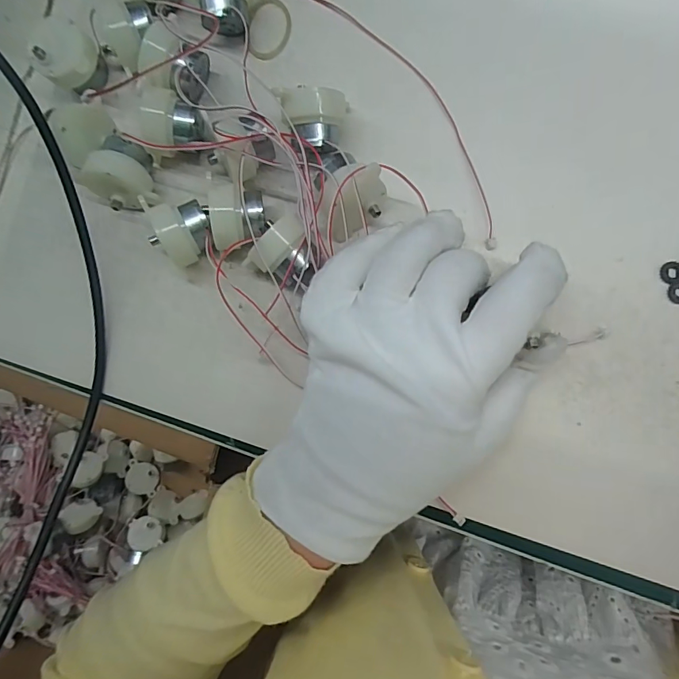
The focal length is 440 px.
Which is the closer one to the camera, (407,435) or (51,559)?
(407,435)

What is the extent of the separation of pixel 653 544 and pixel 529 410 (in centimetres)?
8.5

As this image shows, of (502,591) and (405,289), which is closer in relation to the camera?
(405,289)

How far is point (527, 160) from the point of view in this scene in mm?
222

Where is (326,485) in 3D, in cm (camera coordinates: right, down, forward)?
(-0.5, 6.1, 18.4)

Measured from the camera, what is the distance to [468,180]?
0.225m

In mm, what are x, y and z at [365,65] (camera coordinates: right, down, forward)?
(14, -146, 236)

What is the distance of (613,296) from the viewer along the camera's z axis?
213 millimetres

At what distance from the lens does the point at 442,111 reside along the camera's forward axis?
0.747 feet

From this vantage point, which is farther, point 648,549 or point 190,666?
point 190,666

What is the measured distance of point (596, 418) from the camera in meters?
0.210

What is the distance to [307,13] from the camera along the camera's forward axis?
24.3cm

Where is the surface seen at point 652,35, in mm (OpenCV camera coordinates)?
(155, -150, 214)

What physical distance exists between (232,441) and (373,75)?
0.690ft

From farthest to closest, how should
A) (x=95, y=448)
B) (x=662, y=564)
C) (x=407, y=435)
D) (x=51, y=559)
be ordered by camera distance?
(x=95, y=448) > (x=51, y=559) > (x=662, y=564) > (x=407, y=435)

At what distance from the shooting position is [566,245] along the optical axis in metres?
0.219

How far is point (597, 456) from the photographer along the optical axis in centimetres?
21.0

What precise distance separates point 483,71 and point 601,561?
0.819ft

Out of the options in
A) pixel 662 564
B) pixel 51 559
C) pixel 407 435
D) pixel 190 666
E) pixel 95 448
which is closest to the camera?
pixel 407 435

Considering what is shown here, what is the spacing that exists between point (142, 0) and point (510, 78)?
195mm

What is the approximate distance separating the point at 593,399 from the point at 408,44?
206mm

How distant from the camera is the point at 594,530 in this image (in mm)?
208
